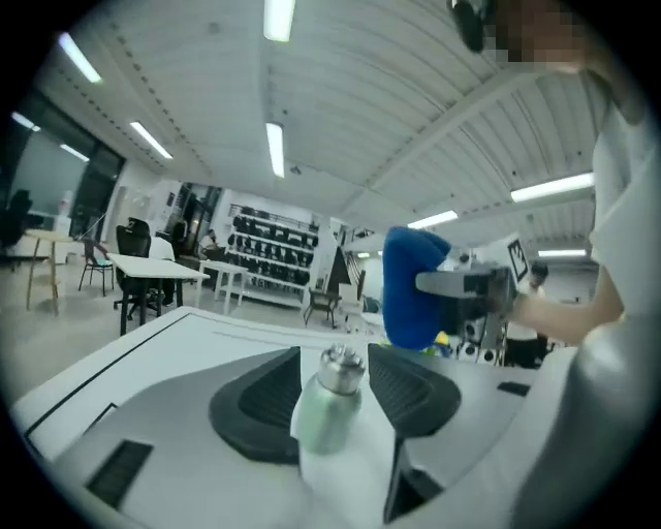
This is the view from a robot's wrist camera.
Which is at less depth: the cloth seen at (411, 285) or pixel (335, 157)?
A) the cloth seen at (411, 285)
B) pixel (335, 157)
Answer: A)
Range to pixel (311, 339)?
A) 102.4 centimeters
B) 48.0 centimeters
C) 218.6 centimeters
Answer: B)
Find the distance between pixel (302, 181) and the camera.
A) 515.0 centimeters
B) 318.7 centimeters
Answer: B)
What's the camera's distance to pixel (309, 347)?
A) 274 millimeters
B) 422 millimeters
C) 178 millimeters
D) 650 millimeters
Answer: B)
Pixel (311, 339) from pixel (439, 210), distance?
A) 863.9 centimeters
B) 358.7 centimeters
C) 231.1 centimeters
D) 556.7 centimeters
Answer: B)
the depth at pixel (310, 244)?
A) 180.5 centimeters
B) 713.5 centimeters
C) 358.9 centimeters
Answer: C)
